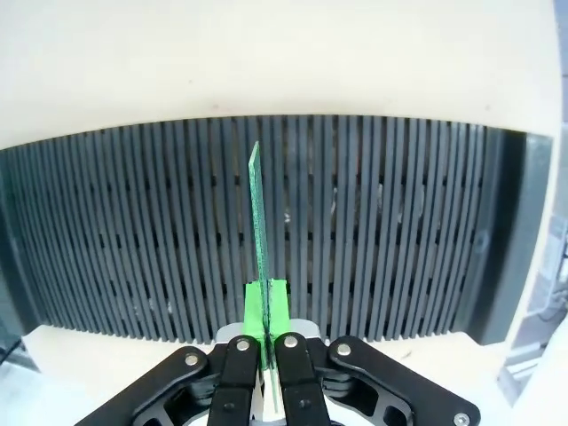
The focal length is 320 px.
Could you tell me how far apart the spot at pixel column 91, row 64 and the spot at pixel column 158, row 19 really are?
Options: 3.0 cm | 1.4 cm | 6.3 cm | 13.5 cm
6.3 cm
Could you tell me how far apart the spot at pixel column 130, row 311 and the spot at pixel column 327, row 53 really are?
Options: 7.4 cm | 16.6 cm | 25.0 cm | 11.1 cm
25.0 cm
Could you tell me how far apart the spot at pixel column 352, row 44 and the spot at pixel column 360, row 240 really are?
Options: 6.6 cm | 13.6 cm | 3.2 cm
13.6 cm
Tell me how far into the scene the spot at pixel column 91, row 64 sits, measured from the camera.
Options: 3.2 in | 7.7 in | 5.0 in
7.7 in
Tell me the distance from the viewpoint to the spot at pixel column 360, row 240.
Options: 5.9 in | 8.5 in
8.5 in
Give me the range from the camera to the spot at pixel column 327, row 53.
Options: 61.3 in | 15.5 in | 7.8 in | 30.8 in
7.8 in
